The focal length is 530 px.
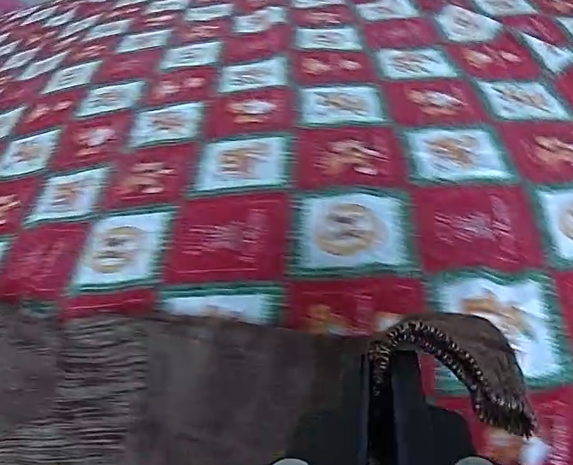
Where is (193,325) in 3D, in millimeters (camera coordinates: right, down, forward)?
(-70, 68, 384)

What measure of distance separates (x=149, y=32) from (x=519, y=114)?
2.208ft

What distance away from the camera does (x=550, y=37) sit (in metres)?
0.648

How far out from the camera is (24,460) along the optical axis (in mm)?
319

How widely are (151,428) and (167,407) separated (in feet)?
0.062

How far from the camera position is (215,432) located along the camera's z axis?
31.8cm

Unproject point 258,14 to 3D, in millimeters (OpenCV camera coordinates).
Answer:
(-57, -374, 856)

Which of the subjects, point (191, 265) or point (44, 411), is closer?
point (44, 411)

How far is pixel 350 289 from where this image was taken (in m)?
0.385

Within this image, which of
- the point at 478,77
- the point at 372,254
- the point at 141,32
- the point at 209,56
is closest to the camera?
the point at 372,254

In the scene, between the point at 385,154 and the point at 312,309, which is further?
the point at 385,154

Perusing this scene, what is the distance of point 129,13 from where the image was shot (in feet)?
3.338

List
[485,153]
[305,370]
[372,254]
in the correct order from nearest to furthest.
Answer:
[305,370] → [372,254] → [485,153]

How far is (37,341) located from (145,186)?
202mm

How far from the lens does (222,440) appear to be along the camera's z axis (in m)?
0.312

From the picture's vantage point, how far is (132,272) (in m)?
0.442

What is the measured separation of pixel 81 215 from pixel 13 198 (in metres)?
0.125

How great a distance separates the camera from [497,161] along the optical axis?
468 mm

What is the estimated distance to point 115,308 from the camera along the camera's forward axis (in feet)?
1.350

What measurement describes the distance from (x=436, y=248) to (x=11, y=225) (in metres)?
0.448

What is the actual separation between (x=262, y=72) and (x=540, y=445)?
56.0 cm

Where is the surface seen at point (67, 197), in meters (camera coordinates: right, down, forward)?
(-0.245, -0.039, 0.551)

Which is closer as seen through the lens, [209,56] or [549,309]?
[549,309]
